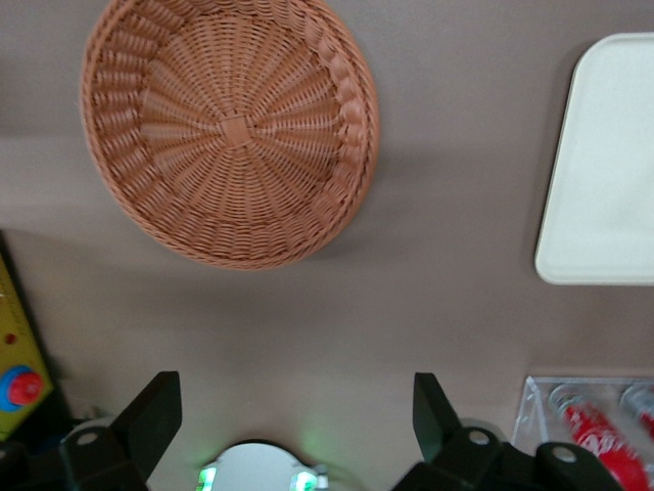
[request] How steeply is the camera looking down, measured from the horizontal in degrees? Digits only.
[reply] 66
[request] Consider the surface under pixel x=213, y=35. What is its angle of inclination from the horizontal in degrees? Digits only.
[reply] 1
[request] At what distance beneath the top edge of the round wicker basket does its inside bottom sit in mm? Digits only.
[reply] 48
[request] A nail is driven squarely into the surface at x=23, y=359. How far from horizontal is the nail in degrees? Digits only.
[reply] 1
